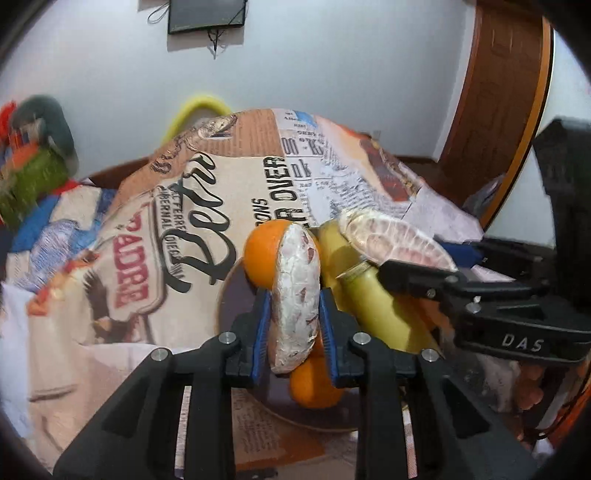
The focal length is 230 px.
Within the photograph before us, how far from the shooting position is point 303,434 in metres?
0.11

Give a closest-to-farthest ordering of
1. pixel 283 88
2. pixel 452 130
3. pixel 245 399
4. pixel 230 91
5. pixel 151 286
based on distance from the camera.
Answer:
pixel 245 399, pixel 151 286, pixel 230 91, pixel 283 88, pixel 452 130

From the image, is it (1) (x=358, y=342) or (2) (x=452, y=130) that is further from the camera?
(2) (x=452, y=130)

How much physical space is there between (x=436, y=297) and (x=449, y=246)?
66 millimetres

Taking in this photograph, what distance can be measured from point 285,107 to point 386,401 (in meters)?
1.46

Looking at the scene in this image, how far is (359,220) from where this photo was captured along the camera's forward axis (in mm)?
148

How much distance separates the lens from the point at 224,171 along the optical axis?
352 millimetres

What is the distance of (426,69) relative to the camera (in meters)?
1.22

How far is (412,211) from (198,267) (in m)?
0.31

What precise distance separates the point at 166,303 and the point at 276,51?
1.35 meters

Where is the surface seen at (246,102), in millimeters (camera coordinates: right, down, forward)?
(-286, -789, 1127)

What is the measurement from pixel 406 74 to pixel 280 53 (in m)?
0.99

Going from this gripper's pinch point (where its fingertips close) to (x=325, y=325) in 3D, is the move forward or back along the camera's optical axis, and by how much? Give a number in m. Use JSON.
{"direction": "back", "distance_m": 0.042}

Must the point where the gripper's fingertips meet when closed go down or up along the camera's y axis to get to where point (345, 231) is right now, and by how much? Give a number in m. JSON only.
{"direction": "up", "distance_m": 0.039}

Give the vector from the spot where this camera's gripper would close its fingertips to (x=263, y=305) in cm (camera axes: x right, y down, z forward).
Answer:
(-1.5, -0.3, -2.7)

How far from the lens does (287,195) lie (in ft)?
1.09

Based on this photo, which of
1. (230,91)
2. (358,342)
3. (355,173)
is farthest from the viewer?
(230,91)

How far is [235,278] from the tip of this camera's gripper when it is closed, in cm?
7.6

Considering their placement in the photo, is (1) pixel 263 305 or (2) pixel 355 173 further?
(2) pixel 355 173

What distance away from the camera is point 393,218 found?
0.15 meters

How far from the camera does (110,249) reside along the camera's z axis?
0.18m

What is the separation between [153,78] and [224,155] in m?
1.04

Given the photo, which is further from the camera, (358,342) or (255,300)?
(255,300)

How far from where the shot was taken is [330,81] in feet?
3.86

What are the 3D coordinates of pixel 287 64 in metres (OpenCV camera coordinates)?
(-0.050, -1.001, 1.023)

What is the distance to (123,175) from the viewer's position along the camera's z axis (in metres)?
0.58

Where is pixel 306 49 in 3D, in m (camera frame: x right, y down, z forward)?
(0.059, -1.097, 0.981)
